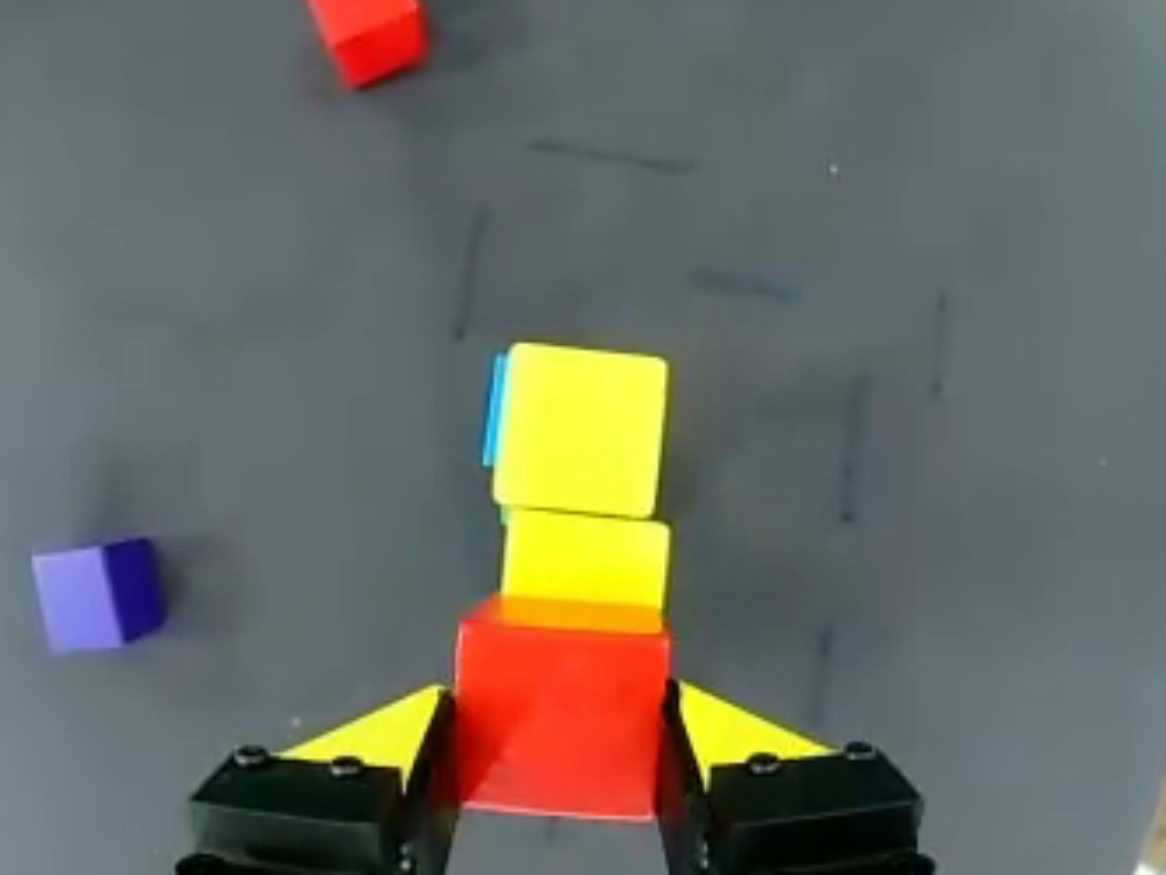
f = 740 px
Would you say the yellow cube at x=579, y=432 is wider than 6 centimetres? no
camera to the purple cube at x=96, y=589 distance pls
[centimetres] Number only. 17.7
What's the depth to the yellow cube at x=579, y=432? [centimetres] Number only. 13.5
